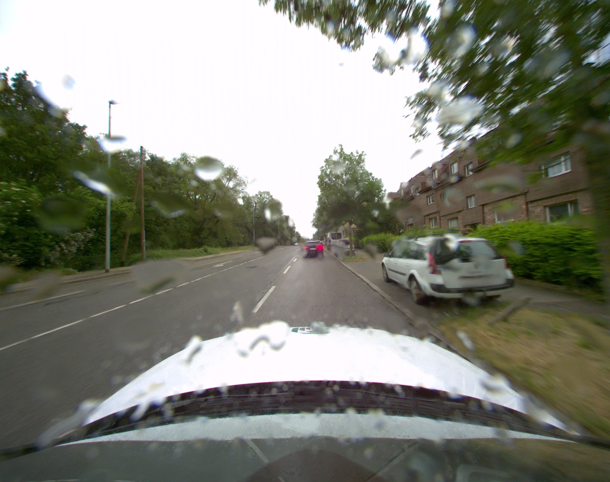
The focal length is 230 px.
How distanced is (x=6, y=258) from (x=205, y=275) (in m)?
8.84

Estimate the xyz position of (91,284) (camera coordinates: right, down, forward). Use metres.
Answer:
(-8.75, 1.77, 9.73)

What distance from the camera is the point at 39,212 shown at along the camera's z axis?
11.1 m

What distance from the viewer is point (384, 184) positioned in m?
17.4

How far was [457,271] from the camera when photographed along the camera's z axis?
4.59m

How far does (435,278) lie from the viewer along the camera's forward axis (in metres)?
4.66

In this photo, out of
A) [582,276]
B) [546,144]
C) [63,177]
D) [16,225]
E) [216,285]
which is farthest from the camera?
[63,177]

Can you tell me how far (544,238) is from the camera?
5728mm

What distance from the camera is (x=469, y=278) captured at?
14.9ft

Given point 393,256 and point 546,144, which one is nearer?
point 546,144

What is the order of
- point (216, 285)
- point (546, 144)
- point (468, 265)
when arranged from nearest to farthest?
point (546, 144) < point (468, 265) < point (216, 285)

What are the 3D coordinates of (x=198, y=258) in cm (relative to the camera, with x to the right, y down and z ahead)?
(-1056, 176, 2344)

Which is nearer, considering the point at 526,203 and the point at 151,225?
the point at 526,203

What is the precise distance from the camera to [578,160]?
8.02 feet

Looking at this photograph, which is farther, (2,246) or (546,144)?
(2,246)

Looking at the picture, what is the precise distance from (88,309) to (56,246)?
1097 centimetres

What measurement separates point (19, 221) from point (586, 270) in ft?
67.6

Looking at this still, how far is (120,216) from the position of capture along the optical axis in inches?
604

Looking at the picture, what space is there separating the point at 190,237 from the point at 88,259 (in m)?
36.4

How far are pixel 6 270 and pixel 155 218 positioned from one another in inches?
637

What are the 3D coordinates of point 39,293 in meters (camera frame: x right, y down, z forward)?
(-9.00, 1.78, 8.07)

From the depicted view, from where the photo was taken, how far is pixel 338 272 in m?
10.9

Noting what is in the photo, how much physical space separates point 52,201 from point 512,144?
19765mm
